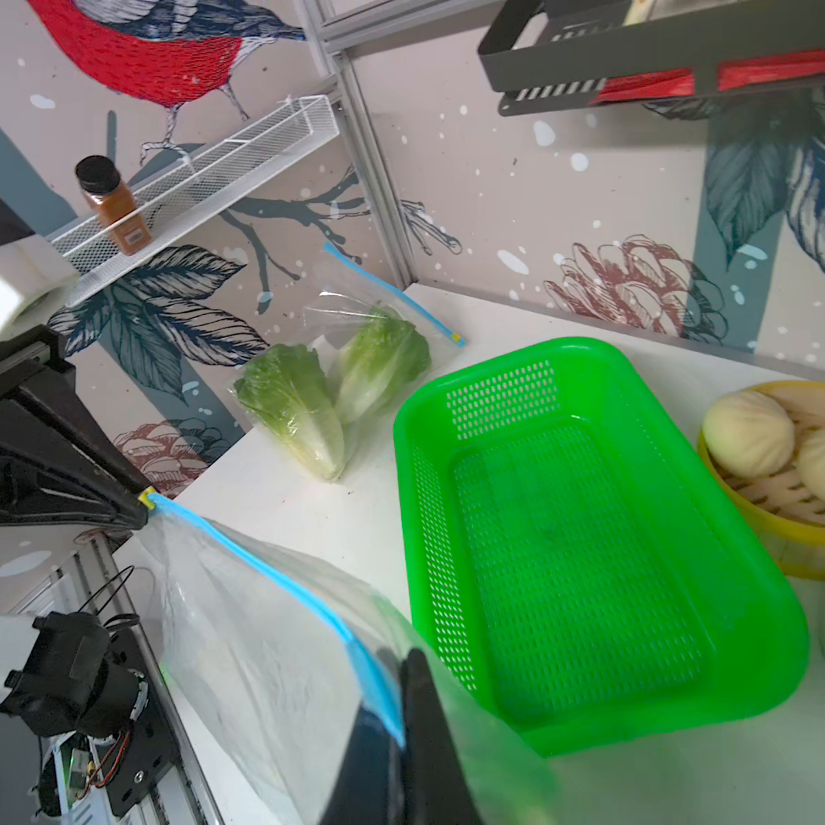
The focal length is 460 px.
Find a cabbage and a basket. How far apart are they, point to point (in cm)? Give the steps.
Cabbage: at (280, 388), depth ≈ 62.2 cm
Basket: at (606, 606), depth ≈ 43.4 cm
Offset in the image plane ≈ 40.4 cm
Depth offset = 62.2 − 43.4 = 18.8 cm
Total distance = √(offset in the image plane² + depth offset²) = √(40.4² + 18.8²) = 44.6 cm
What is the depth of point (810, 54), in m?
0.29
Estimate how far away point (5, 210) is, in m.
0.18
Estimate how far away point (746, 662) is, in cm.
32.5
